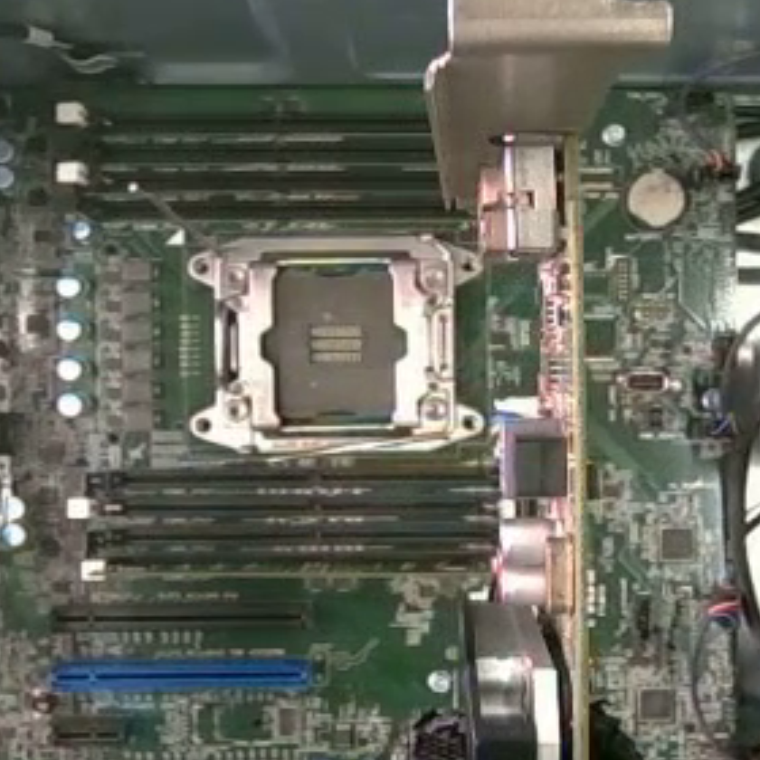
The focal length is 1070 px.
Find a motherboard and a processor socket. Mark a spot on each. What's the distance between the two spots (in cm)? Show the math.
Motherboard: at (218, 375), depth: about 37.3 cm
Processor socket: at (332, 324), depth: about 37.7 cm
Gap across the image: about 4.3 cm
Depth gap = 37.7 - 37.3 = 0.4 cm
Distance = sqrt(gap across the image^2 + depth gap^2) = sqrt(4.3^2 + 0.4^2) = 4.3 cm
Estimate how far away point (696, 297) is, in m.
0.383
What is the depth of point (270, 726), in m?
0.382
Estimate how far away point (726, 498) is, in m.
0.383
